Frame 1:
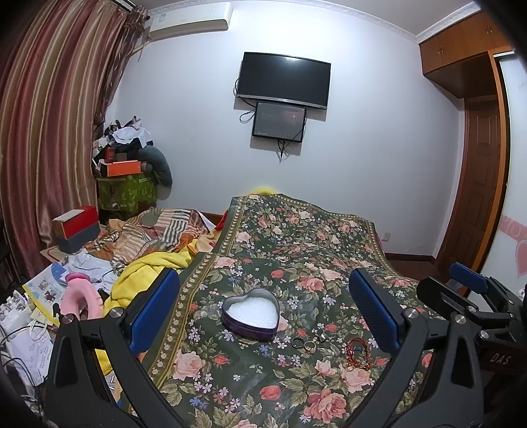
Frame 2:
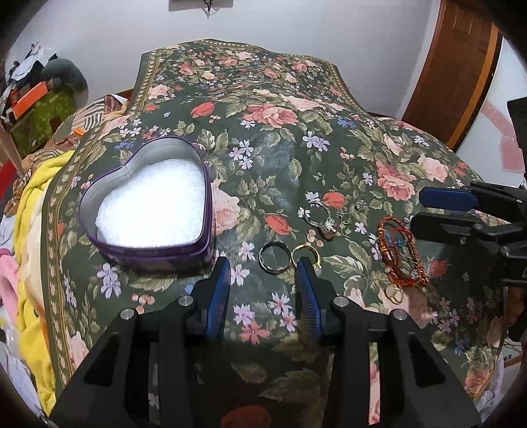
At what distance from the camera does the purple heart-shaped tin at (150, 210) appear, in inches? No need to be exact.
4
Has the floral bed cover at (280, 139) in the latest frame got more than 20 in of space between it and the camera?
nope
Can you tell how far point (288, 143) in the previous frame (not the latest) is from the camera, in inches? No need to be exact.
62
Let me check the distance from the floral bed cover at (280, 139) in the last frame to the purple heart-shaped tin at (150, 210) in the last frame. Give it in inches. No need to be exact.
5
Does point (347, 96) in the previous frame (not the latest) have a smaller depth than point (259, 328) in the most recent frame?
nope
